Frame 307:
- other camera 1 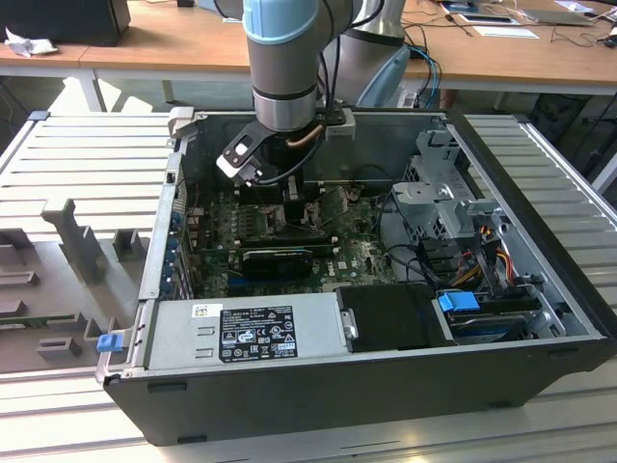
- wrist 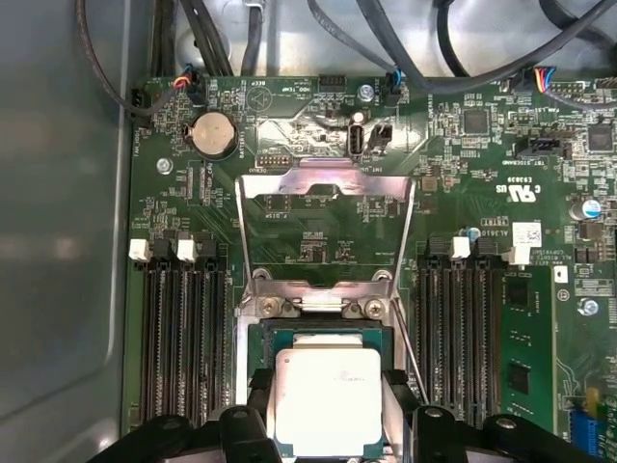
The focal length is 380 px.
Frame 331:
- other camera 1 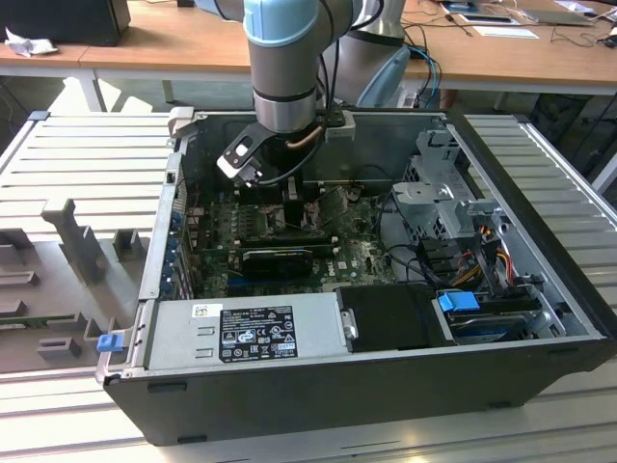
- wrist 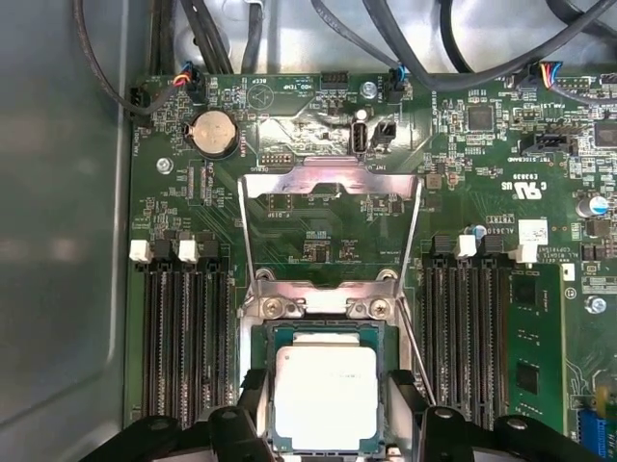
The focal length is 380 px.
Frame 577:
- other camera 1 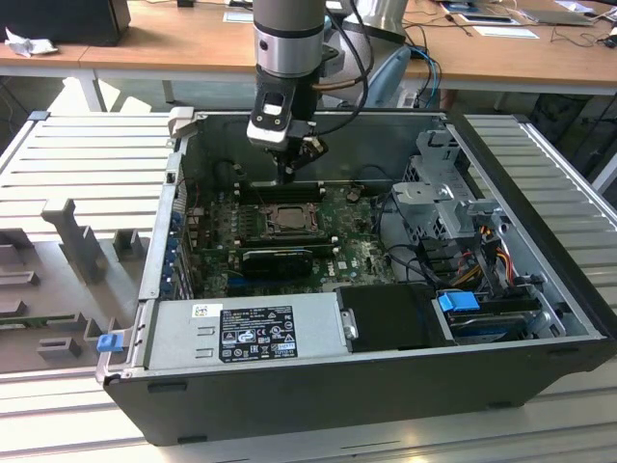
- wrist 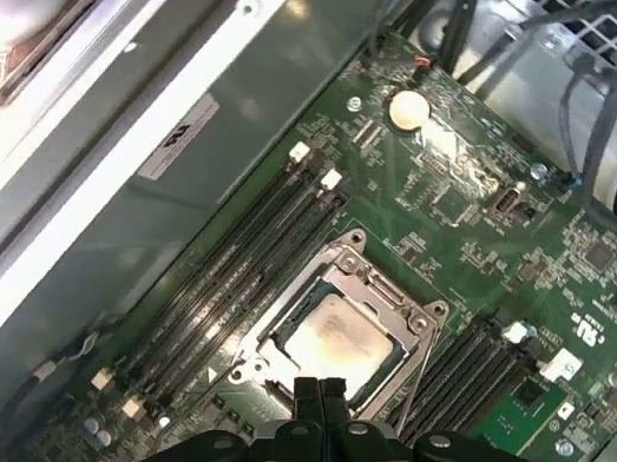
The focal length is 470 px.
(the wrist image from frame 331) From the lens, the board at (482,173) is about 17.4 centimetres away.
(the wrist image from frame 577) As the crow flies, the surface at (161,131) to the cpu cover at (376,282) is 16.2 centimetres.
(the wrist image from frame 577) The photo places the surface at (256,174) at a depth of 24.2 centimetres.
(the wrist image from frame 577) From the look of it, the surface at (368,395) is 23.7 centimetres from the camera.
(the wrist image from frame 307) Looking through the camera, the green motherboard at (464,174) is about 17.7 centimetres away.
